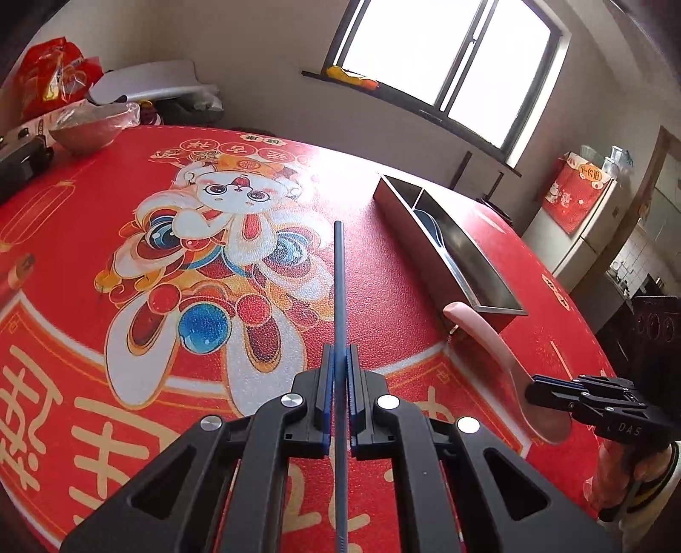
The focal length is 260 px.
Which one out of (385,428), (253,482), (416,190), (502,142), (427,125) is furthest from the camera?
(502,142)

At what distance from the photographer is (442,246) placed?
29.6 cm

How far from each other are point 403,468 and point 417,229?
0.852ft

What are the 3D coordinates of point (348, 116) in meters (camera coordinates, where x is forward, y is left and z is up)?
(1.095, -0.048, 0.813)

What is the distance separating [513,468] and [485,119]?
6.311 feet

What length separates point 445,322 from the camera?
0.226 m

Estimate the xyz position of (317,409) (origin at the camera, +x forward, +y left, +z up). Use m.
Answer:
(0.077, 0.007, -0.041)

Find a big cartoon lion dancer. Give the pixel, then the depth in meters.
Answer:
[221, 238], 0.213 meters

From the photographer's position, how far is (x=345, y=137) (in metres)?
1.167

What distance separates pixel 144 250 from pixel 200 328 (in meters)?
0.094

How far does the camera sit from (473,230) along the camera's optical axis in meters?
0.480

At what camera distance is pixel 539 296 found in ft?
1.233

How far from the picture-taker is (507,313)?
20.5 centimetres

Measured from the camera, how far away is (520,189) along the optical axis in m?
1.500

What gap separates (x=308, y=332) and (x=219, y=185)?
22.6 centimetres

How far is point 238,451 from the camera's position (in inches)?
2.55

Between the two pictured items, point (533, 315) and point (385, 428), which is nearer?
point (385, 428)

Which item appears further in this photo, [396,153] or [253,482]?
[396,153]
